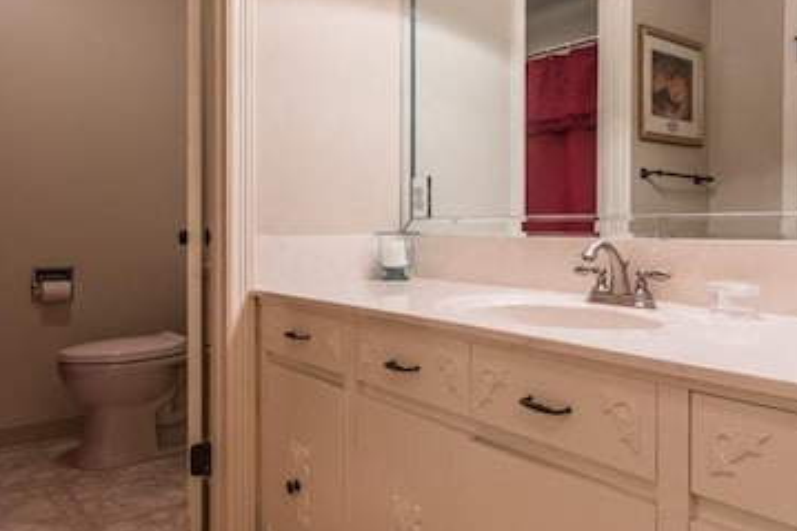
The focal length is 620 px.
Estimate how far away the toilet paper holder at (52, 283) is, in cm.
265.2
